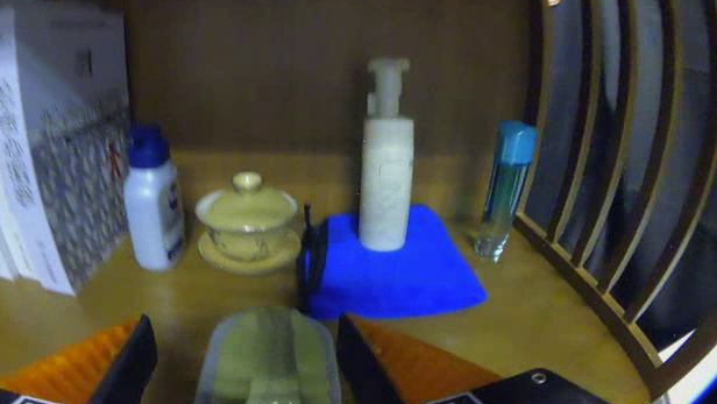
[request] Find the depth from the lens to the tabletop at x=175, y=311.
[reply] Around 25.1 centimetres.
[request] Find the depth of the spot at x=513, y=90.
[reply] Around 38.8 centimetres.
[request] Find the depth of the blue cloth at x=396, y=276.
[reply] Around 29.6 centimetres.
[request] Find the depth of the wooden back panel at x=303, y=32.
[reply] Around 32.8 centimetres.
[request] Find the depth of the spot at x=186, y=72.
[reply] Around 32.7 centimetres.
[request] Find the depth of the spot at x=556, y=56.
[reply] Around 32.4 centimetres.
